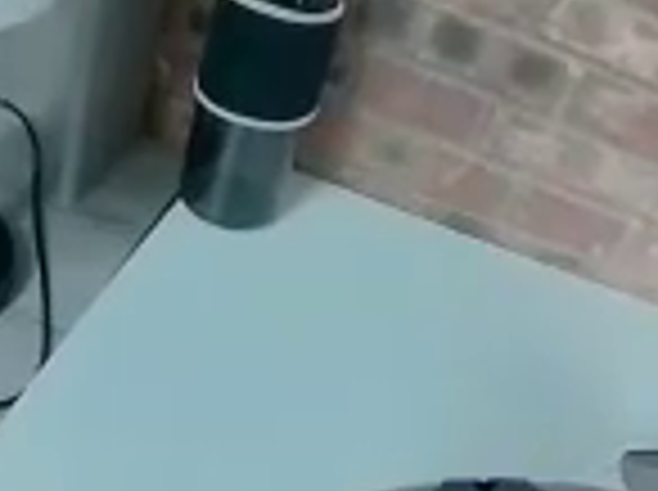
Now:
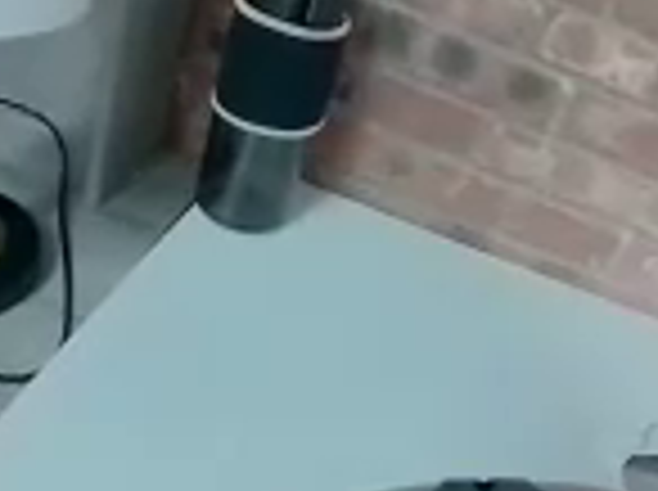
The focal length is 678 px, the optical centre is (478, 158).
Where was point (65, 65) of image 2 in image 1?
[35, 53]
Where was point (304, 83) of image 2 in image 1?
[294, 69]
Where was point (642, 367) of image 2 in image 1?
[645, 359]
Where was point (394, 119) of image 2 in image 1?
[390, 104]
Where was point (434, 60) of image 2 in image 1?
[434, 42]
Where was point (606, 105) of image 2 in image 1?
[614, 89]
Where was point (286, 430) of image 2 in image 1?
[287, 449]
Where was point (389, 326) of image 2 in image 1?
[390, 327]
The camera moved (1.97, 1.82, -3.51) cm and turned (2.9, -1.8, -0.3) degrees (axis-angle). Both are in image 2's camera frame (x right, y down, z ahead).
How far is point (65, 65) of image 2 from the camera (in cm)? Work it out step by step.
Same point in image 1: (35, 53)
Lens distortion: too large to triangulate
Depth by eye: about 58.5 cm
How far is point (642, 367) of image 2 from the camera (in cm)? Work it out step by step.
Same point in image 1: (645, 359)
Lens distortion: too large to triangulate
Depth by eye: about 60.5 cm
